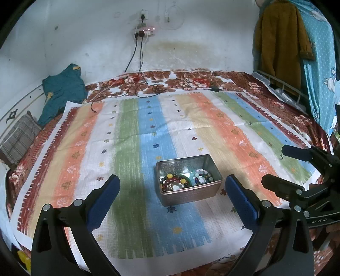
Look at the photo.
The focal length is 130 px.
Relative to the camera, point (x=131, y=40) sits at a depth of 79 cm.
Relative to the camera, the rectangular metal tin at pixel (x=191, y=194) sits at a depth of 27 cm.
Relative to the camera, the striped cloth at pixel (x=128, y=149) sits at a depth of 43 cm.
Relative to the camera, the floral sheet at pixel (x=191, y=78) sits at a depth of 97 cm.
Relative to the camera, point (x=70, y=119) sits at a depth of 59 cm.
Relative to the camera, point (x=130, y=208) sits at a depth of 27 cm.
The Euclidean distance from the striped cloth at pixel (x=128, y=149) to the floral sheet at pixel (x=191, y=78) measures 81 cm.
